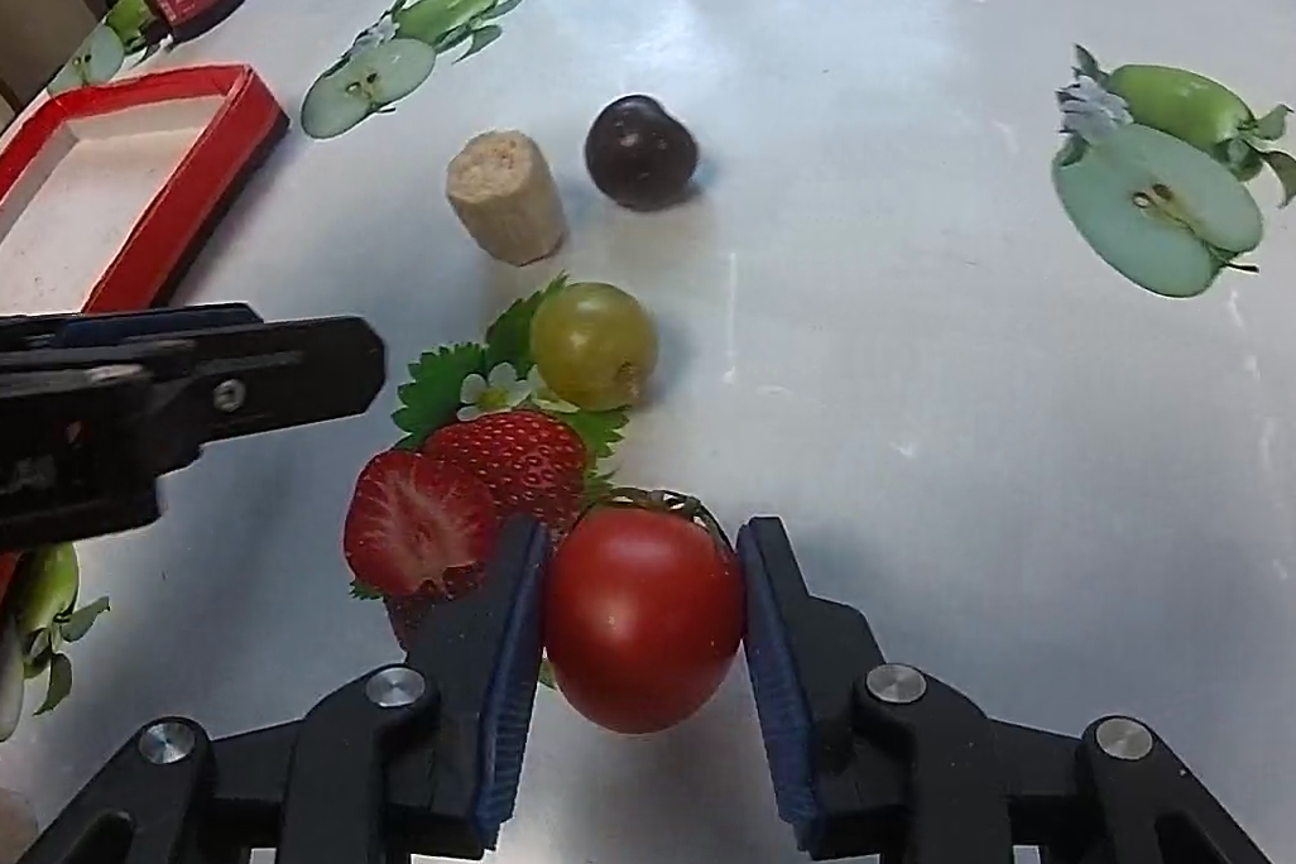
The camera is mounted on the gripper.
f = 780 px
Q: Suppose someone stood far beyond both objects, looking straight back toward the camera. Which would be farther from them, the dark round fruit near (642, 156) or the red tomato near (642, 618)?
A: The red tomato
Q: Which of the red tomato near (642, 618) or the dark round fruit near (642, 156) would a ball rolled straight from the camera at constant speed hit first, if aimed at each in turn?
A: The red tomato
